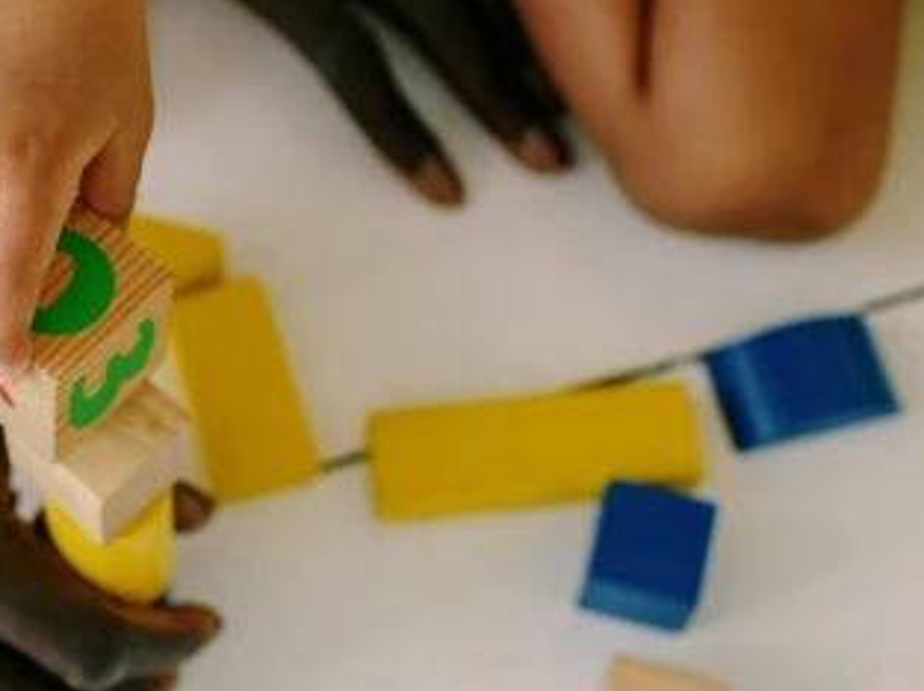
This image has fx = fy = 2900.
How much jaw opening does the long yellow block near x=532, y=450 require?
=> 2.9cm.
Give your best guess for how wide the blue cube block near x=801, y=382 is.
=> 3.0cm.
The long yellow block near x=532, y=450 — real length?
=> 8.7cm.
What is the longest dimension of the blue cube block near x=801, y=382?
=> 4.5cm.
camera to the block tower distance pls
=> 63.2cm.
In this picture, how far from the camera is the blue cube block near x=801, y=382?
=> 77.3cm.
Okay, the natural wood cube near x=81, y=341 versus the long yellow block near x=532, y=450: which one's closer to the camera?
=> The natural wood cube.
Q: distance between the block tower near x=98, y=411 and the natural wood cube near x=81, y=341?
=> 2.8cm.
